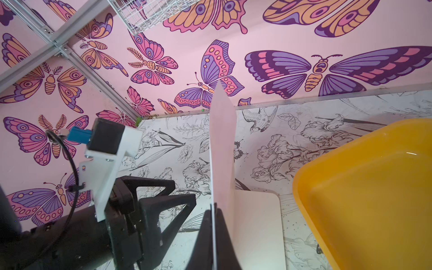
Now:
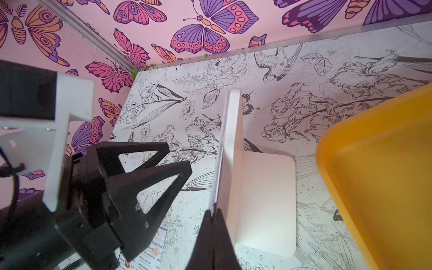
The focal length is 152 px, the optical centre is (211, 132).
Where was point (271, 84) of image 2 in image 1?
[256, 134]
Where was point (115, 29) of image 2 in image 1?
[130, 86]
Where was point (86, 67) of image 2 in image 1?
[97, 114]
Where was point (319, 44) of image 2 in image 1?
[290, 107]
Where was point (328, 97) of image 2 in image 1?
[300, 146]
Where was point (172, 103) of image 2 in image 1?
[172, 147]
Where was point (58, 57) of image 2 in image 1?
[75, 105]
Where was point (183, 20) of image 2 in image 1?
[187, 84]
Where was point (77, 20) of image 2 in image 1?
[99, 78]
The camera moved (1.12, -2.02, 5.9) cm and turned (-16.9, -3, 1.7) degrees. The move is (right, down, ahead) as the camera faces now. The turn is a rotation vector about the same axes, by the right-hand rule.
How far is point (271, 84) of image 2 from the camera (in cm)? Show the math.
Match in image 1: (256, 134)
Lens distortion: small
Corrected for the turn = (256, 134) rotated by (16.9, 3, -1.7) degrees = (266, 86)
Disparity in x = 266 - 271 = -5 px, too small to triangulate
Depth: about 35.3 cm
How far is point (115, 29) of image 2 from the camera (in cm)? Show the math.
Match in image 1: (130, 86)
Lens distortion: small, but non-square pixels can throw off triangulation
Depth: about 54.2 cm
